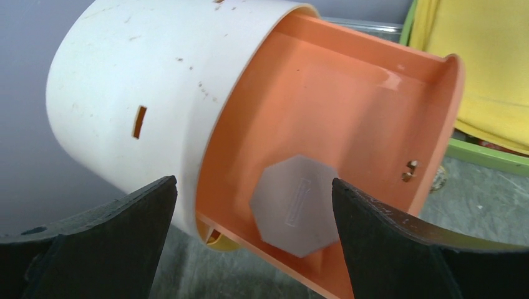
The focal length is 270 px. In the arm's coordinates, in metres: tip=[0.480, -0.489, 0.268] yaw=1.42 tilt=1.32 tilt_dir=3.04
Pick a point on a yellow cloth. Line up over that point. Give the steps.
Yellow cloth: at (480, 28)
Spot straight below the gripper: (265, 198)
Gap right in the picture ≈ 0.236 m
Gap up in the picture ≈ 0.217 m
Picture right, in the arm's axes = (cos(yaw), sin(yaw)) = (cos(1.42), sin(1.42)) = (0.150, 0.989)
Picture up, in the arm's axes = (-sin(yaw), cos(yaw)) = (-0.989, 0.150)
Move = gap right × picture right + gap up × picture up = 0.236 × (0.150, 0.989) + 0.217 × (-0.989, 0.150) = (-0.179, 0.266) m
Target = tip + move = (0.480, -0.489) + (-0.179, 0.266) = (0.301, -0.223) m
Distance to move = √((-0.179)² + 0.266²) = 0.321 m
Lined up before the move (within 0.02 m)? 0.321 ≥ 0.02, so no
